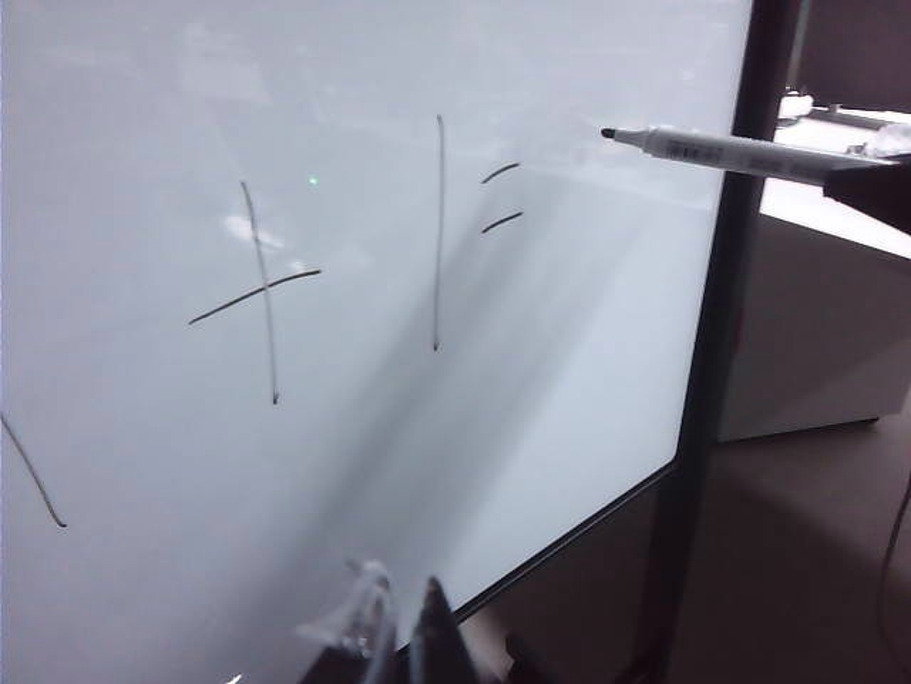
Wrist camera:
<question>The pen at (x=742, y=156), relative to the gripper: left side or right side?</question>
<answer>Right.</answer>
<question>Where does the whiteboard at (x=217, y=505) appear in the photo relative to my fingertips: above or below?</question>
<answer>Above.</answer>
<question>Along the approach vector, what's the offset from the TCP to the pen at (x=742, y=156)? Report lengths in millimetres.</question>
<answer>About 234 mm.</answer>
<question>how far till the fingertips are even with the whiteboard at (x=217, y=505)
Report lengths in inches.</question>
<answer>About 6.7 in.</answer>
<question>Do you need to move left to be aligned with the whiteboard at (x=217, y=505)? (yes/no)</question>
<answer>Yes.</answer>
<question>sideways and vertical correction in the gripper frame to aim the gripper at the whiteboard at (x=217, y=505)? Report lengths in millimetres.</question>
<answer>114 mm to the left, then 141 mm down.</answer>
